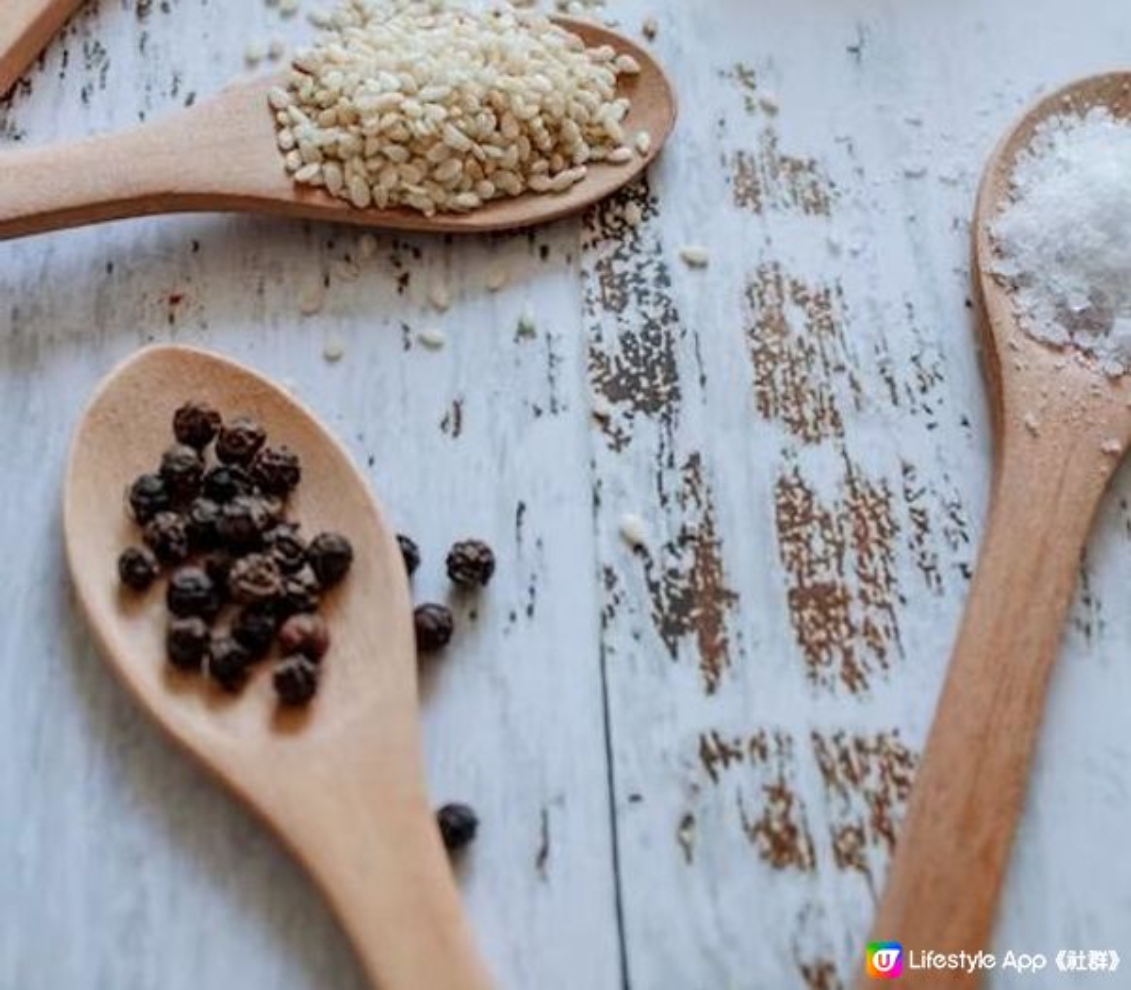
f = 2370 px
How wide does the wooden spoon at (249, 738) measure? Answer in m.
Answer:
0.029 m
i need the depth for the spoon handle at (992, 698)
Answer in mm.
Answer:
258 mm
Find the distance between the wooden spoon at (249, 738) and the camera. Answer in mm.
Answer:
253 mm
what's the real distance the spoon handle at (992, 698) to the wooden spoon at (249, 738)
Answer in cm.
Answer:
8.0 cm
